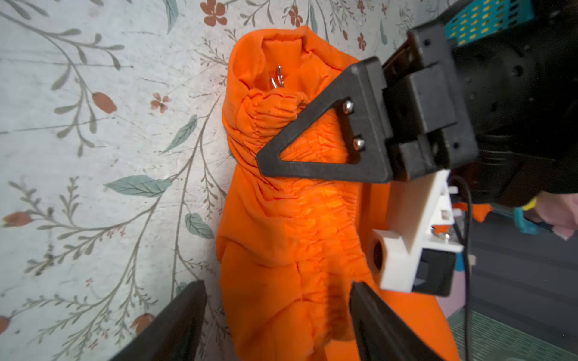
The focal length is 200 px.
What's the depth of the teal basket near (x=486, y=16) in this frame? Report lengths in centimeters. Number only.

29.4

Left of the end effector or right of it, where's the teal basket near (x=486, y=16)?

right

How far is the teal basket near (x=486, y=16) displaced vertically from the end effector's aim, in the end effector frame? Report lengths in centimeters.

up by 15.1

